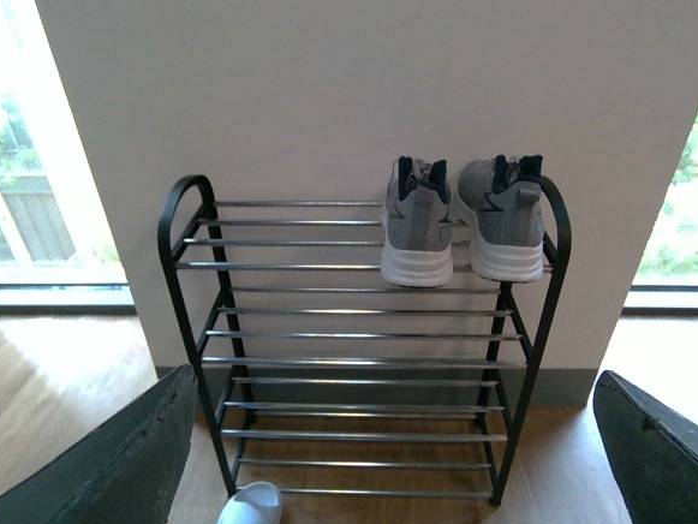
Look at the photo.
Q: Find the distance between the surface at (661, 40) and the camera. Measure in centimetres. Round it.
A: 53 cm
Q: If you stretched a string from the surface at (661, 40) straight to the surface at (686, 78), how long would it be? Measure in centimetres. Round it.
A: 6 cm
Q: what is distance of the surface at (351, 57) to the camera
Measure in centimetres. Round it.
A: 55 cm
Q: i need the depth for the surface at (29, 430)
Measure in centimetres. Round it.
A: 90 cm
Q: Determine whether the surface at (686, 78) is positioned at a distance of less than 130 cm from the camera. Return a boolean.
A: True
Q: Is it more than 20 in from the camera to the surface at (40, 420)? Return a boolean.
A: True
